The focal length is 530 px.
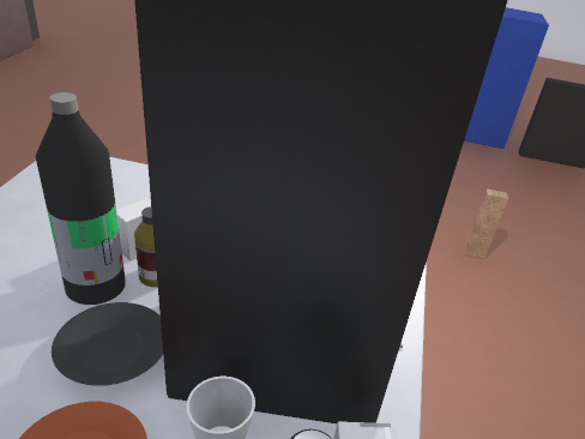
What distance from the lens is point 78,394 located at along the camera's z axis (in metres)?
0.70

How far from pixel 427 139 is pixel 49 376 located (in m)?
0.58

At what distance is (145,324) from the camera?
788 mm

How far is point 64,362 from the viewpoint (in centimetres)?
71.6

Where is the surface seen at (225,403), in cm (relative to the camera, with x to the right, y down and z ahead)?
(-8.0, 22.4, 65.2)

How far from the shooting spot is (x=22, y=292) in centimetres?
83.7

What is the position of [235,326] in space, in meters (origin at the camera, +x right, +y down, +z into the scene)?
(-0.064, 0.122, 0.609)

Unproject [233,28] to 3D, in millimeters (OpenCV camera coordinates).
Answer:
(-45, -147, 421)

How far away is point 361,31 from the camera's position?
1.336 ft

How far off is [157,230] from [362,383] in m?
0.30

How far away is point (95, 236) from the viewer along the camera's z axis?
76.1cm

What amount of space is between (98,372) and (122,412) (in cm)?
8.3

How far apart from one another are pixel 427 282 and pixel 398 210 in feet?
5.26

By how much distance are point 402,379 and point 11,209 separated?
0.75 m

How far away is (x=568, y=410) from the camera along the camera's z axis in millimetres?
1577

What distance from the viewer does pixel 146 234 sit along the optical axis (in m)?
0.82

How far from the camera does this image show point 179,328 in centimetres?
62.2
